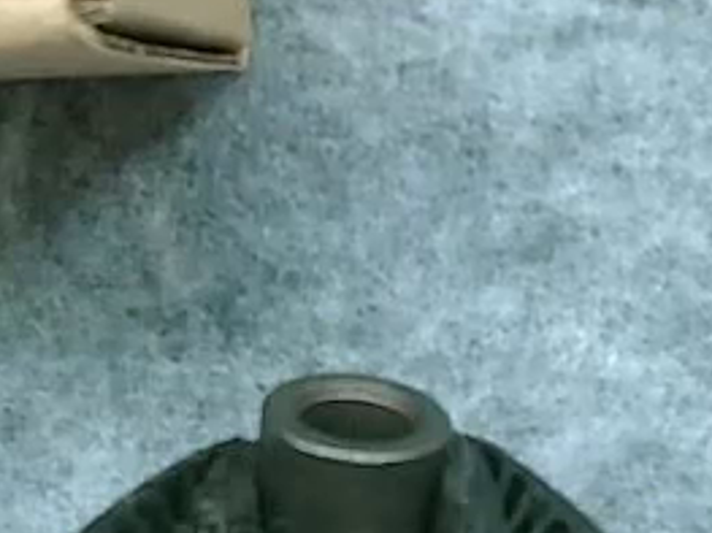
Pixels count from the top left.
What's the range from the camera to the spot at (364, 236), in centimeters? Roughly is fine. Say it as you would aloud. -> sixteen centimetres
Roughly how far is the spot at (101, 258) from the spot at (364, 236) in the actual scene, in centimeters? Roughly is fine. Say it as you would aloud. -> four centimetres
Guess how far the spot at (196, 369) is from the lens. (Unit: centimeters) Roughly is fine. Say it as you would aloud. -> sixteen centimetres
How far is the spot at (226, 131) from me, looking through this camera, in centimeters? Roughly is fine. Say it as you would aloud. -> sixteen centimetres
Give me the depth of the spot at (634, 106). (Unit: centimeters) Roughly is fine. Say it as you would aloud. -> fifteen centimetres
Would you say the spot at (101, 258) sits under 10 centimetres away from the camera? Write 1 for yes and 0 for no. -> 0
